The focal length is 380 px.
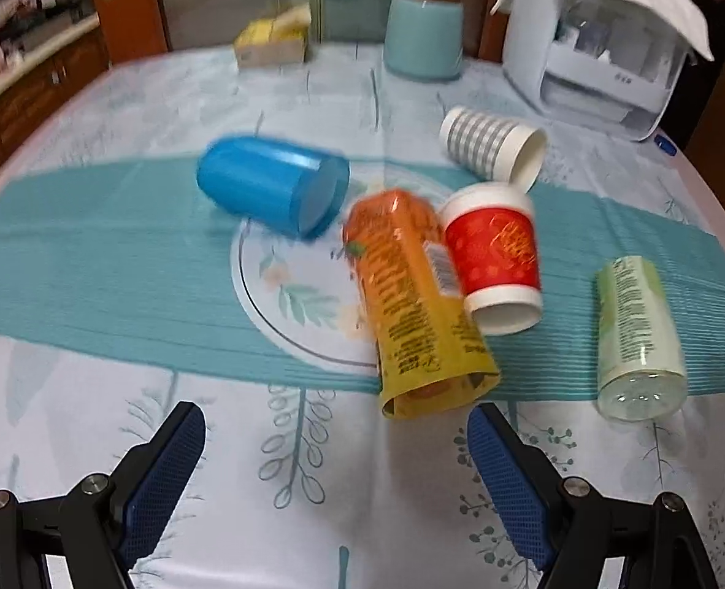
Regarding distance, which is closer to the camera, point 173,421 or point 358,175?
point 173,421

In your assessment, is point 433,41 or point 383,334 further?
point 433,41

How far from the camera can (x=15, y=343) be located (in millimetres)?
203

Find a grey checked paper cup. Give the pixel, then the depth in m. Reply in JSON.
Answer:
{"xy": [494, 143], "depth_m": 0.289}

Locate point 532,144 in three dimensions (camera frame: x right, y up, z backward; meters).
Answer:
(0.158, 0.137, -0.302)

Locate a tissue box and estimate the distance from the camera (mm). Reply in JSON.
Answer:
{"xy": [273, 42], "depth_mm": 447}

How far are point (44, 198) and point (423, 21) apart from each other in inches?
20.18

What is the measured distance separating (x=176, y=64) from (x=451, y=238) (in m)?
0.60

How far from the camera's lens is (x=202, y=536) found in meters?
0.16

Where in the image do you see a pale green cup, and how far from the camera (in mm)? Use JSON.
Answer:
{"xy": [638, 337], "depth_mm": 183}

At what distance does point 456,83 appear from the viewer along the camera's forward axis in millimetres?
479

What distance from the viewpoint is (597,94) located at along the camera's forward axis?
40.6 centimetres

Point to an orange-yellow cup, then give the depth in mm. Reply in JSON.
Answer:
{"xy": [417, 306], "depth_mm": 181}

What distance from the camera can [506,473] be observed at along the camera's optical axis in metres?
0.08

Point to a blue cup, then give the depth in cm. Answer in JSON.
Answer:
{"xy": [273, 189], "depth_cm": 23.6}

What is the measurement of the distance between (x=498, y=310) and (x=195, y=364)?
18.7cm

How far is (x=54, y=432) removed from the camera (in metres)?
0.17

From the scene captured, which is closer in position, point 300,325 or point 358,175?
point 300,325

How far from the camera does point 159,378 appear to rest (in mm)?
205

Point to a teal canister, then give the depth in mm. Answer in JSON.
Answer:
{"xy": [426, 39], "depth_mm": 418}

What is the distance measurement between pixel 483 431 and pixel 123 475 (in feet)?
0.32

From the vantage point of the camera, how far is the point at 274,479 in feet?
0.59

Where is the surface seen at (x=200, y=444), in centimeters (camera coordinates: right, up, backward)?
(-5.1, -4.7, -10.4)
